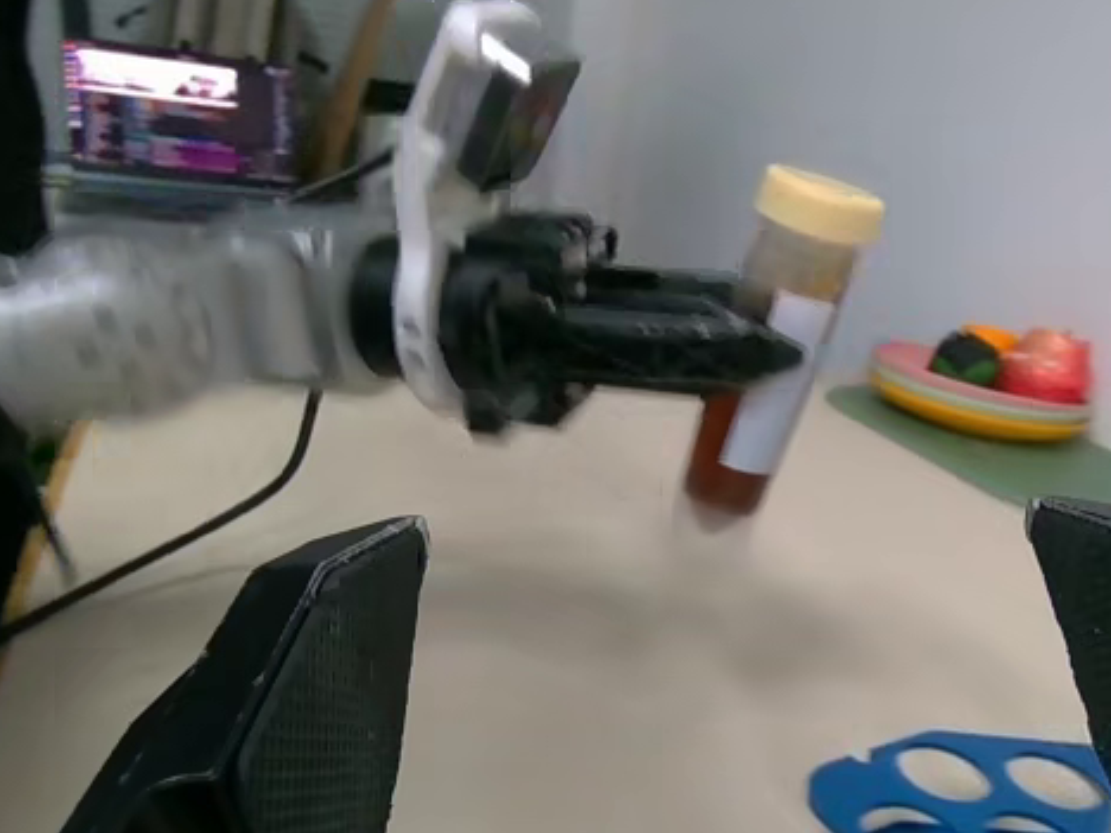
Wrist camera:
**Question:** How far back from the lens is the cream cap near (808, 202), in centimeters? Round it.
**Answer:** Approximately 30 centimeters

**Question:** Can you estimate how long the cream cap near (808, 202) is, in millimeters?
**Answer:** Approximately 41 millimeters

